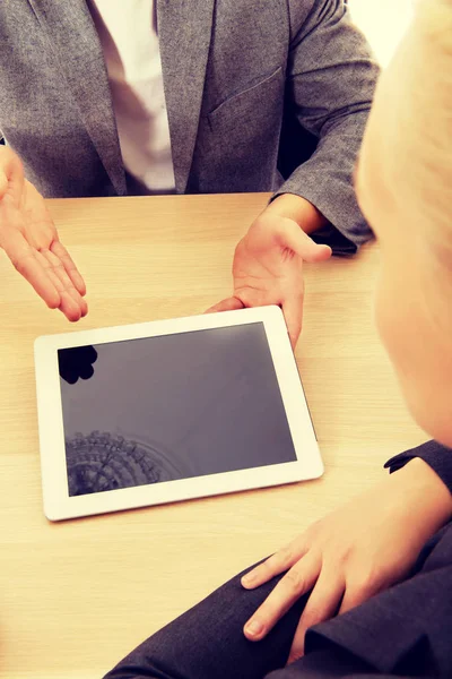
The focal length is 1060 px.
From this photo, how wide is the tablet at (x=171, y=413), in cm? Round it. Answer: 16
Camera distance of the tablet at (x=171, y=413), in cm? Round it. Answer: 95
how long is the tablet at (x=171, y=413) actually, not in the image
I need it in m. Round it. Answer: 0.24
